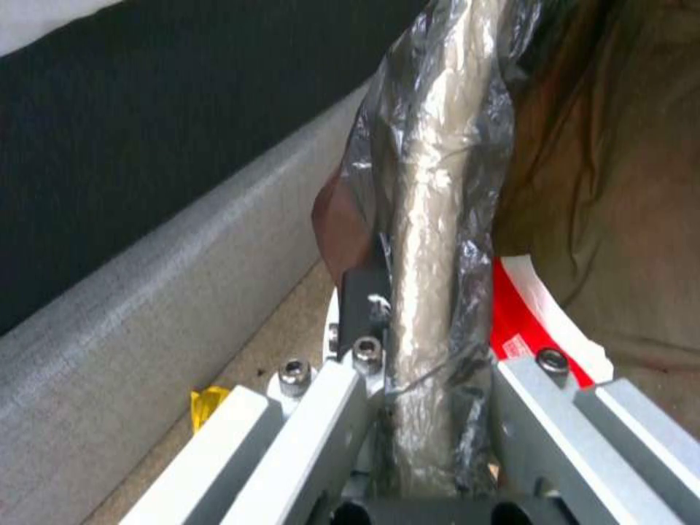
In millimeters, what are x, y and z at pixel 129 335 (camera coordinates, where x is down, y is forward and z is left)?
(42, 285, 177)

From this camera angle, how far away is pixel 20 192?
0.206 meters

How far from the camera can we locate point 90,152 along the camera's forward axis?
0.222 meters

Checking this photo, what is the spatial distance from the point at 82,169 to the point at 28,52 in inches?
2.36

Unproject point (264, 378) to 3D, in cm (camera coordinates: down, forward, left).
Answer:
(10.2, 42.8, 10.2)

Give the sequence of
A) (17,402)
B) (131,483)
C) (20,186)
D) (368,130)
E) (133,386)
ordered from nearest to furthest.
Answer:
(368,130) < (20,186) < (17,402) < (133,386) < (131,483)

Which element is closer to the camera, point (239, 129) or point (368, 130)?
point (368, 130)

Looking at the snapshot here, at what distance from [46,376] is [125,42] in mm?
185

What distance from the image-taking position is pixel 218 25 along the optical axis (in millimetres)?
242

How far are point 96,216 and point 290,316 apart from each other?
24.7 cm

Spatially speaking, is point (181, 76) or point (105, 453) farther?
point (105, 453)

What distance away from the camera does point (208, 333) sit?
0.365 metres

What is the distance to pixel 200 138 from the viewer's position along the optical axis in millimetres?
273

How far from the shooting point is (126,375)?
30.6cm

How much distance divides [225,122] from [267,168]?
0.169ft

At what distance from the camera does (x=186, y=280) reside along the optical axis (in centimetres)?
30.1

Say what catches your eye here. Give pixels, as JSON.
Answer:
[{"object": "yellow scrap", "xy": [205, 403]}]

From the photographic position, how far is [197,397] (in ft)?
1.296
